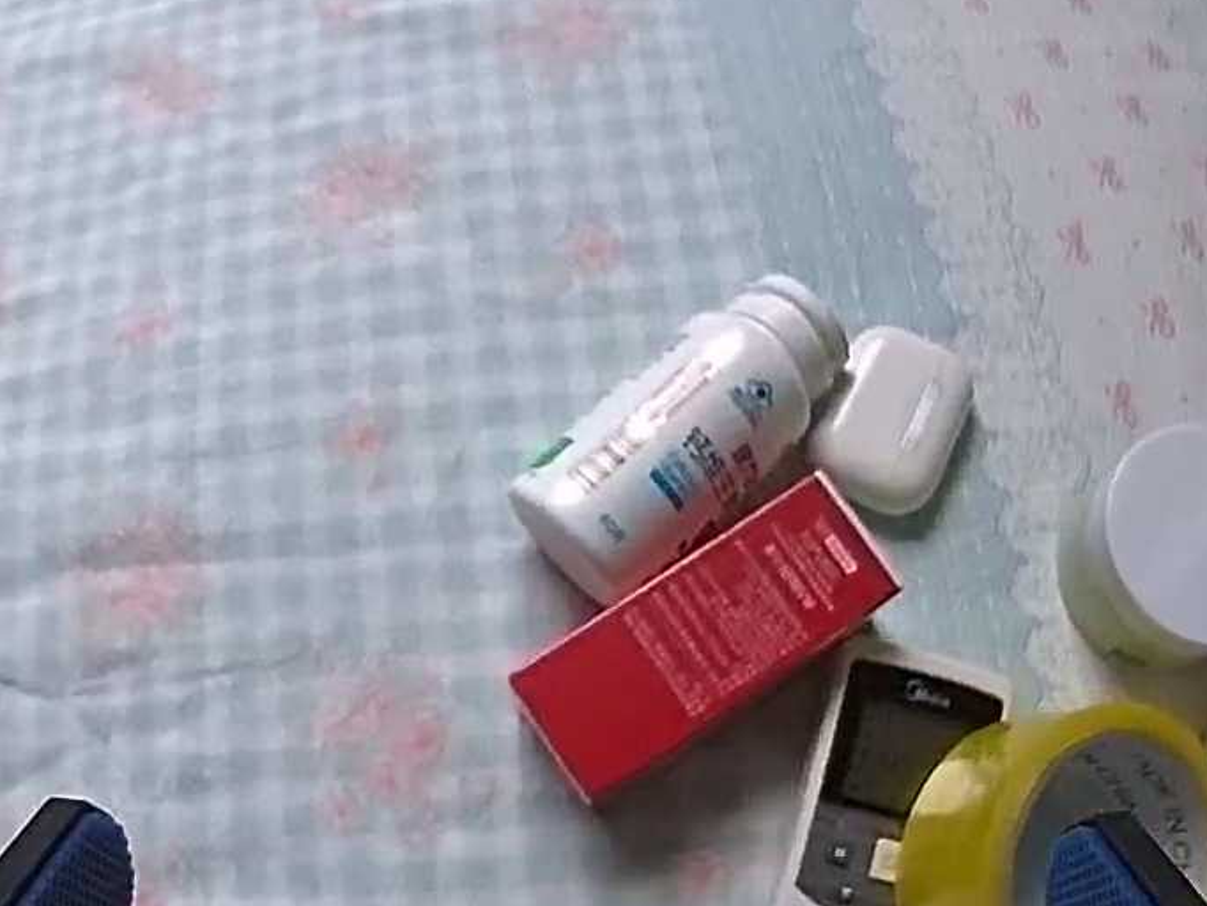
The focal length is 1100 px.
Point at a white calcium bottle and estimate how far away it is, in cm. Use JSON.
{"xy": [685, 439], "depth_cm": 30.0}
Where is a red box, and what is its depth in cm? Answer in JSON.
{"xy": [793, 575], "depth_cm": 29.3}
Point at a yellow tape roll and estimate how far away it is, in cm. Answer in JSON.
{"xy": [1011, 791], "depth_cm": 25.1}
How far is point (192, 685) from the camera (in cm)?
32.7
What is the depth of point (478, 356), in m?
0.358
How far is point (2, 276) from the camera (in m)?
0.384
